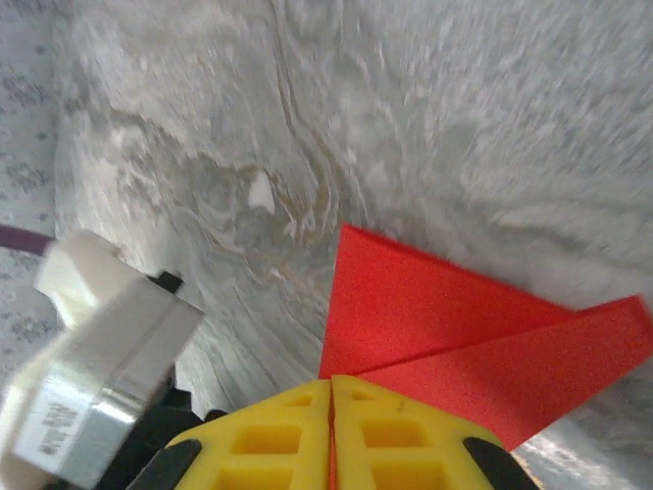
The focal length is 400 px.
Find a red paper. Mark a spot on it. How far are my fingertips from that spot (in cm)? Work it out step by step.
Where the fingertips would meet: pixel (332, 396), depth: about 9.3 cm
Red paper: pixel (515, 383), depth: about 9.9 cm
Ahead = object depth - fingertip depth = 9.9 - 9.3 = 0.6 cm
Right of the fingertips: about 4.6 cm
Down from the fingertips: about -0.1 cm
Total distance = sqrt(ahead^2 + right^2 + down^2) = sqrt(0.6^2 + 4.6^2 + (-0.1)^2) = 4.6 cm
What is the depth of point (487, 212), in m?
0.10
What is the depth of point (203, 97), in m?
0.22
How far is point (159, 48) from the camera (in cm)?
26.3
